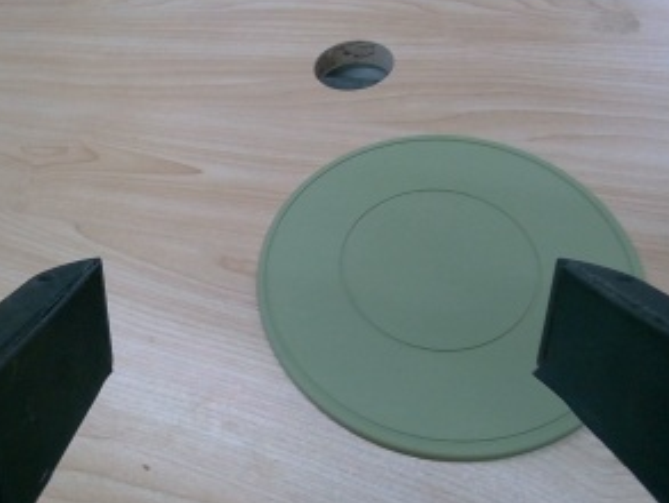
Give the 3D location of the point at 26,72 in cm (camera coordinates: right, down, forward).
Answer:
(-23.4, -13.7, 35.2)

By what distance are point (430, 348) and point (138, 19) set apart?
1.119 ft

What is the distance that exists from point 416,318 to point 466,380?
3.1 cm

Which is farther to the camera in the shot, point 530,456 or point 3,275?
point 3,275

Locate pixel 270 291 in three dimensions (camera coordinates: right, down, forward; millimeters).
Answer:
(-29, 18, 223)

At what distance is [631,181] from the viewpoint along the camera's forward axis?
9.73 inches

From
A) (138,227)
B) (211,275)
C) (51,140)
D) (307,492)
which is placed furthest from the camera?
(51,140)

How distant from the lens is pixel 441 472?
18.1 cm

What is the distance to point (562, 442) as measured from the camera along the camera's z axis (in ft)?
0.60

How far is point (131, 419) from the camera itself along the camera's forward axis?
199mm

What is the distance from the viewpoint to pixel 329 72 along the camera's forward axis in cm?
33.9

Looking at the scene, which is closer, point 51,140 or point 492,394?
point 492,394

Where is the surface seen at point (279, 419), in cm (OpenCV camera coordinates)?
(-2.2, 6.6, 19.5)

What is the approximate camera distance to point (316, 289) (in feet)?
0.72

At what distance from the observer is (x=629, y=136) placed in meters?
0.26

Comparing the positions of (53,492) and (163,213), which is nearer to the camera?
(53,492)

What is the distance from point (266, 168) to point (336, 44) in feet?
0.38

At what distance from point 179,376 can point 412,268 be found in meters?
0.11

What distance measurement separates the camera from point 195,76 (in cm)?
32.6

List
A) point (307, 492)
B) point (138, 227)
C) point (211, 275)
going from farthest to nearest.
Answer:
1. point (138, 227)
2. point (211, 275)
3. point (307, 492)

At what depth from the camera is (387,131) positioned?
0.919 feet

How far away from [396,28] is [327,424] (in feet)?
0.85

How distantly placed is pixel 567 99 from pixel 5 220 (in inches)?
12.69
